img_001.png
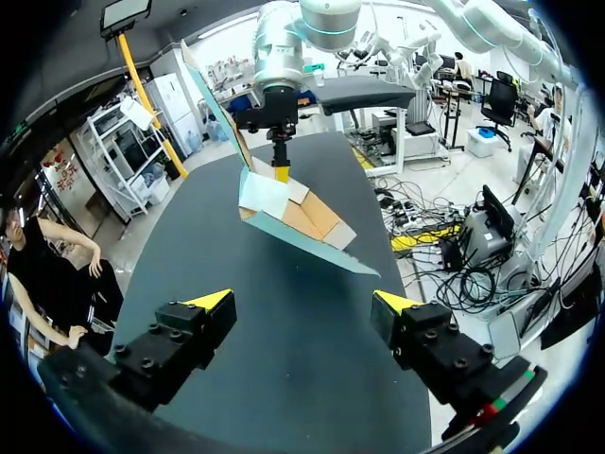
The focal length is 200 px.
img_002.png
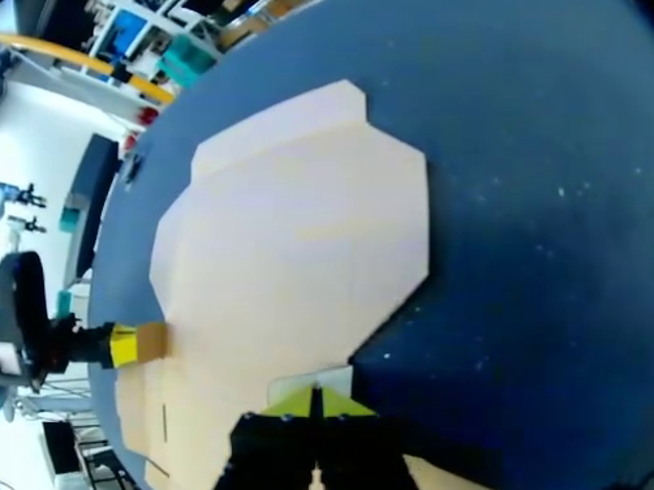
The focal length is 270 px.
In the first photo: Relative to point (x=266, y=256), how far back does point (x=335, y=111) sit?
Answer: 777 millimetres.
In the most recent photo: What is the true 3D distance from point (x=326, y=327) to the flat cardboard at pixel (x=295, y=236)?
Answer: 56 millimetres.
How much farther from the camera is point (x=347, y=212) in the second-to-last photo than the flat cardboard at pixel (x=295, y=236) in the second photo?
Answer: 237 millimetres.
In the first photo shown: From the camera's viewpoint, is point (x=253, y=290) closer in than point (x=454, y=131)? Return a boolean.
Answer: True
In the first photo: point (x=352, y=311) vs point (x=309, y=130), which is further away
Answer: Point (x=309, y=130).
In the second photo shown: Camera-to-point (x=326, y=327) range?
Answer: 132 millimetres.
